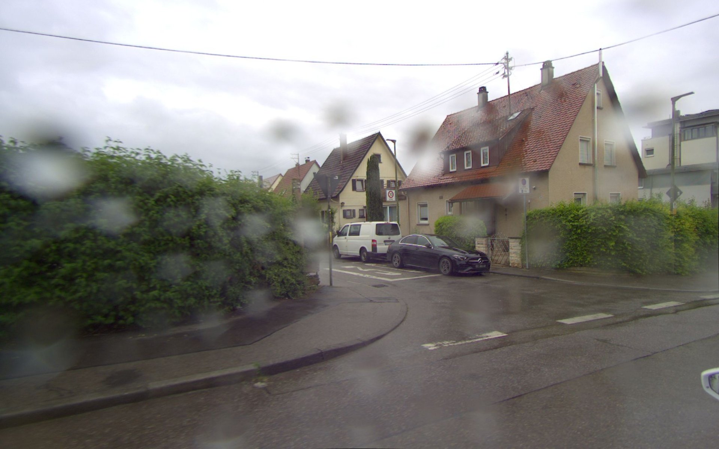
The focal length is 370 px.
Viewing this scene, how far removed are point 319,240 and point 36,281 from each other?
6.28 metres

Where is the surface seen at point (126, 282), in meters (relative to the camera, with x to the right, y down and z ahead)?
(-2.99, 0.67, 4.66)

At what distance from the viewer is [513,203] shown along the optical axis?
17884mm

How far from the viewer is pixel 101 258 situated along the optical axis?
445 cm

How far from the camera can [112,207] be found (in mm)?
4364

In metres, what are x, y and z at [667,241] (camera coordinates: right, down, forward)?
(11.01, 0.49, 13.31)

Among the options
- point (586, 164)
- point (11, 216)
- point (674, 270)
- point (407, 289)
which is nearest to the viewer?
point (11, 216)

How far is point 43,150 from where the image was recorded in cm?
421

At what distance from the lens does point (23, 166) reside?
411 cm

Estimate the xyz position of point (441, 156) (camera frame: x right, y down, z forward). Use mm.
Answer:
(4697, -4042, 21837)

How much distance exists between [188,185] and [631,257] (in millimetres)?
13675

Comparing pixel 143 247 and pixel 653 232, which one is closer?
pixel 143 247

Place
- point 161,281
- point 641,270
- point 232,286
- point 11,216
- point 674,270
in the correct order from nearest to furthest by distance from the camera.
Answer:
point 11,216 < point 161,281 < point 232,286 < point 641,270 < point 674,270

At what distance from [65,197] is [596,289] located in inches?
562

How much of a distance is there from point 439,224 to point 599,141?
9.30m

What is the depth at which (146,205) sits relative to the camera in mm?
4584

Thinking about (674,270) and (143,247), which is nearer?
(143,247)

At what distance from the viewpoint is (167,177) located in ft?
15.7

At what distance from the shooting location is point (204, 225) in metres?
5.14

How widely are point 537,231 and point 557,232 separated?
722 mm

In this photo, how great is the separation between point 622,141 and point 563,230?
11.1 m

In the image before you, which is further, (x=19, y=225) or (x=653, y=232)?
(x=653, y=232)

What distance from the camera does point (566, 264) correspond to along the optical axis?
1302 cm
